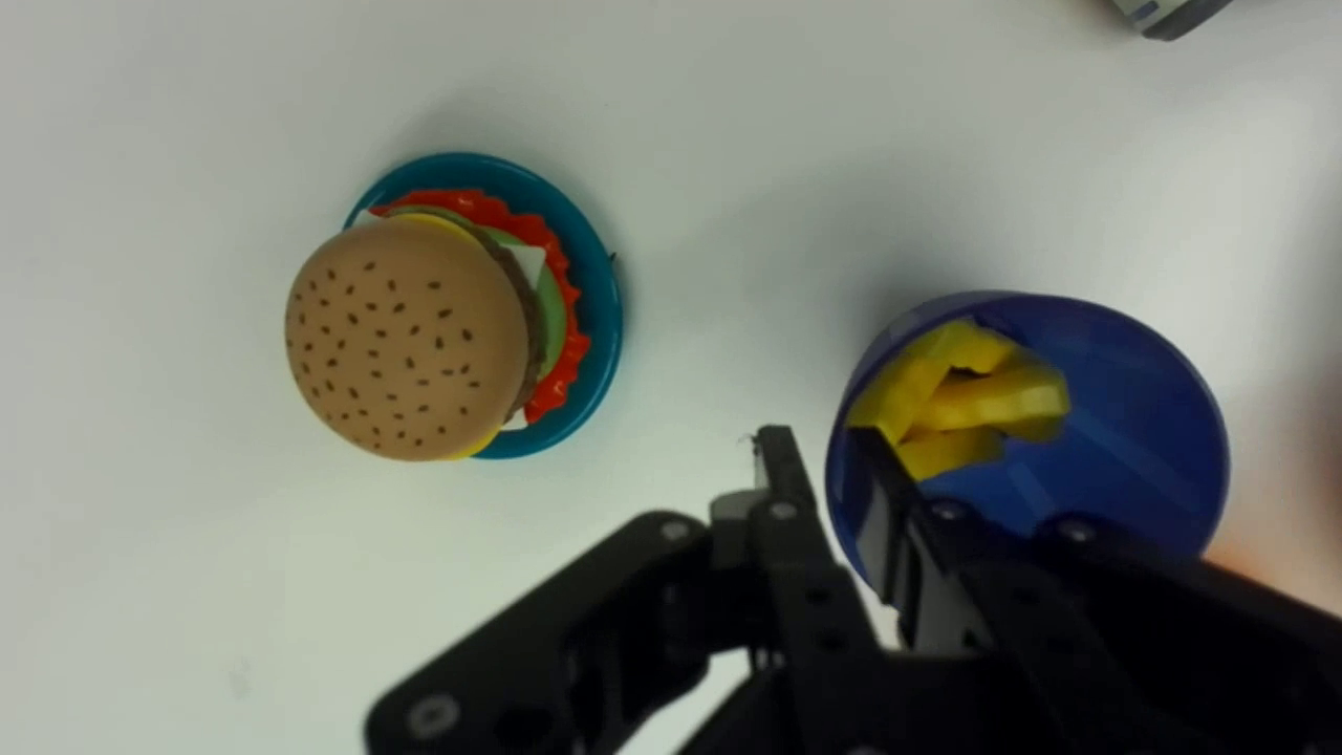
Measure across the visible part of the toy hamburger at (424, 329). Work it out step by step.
Physical size: about 7.8 cm
Edges: (295, 377), (568, 276)
Apparent size = sqrt((568 - 295)^2 + (377 - 276)^2) = 291 px
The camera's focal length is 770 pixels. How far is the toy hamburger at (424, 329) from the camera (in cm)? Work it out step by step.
Depth = focal length * physical size / apparent size = 770 * 7.8 / 291 = 20.6 cm
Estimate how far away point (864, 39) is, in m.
0.21
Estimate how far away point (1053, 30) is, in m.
0.20
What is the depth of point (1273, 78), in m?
0.20
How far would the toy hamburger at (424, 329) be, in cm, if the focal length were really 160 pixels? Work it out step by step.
Depth = focal length * physical size / apparent size = 160 * 7.8 / 291 = 4.3 cm
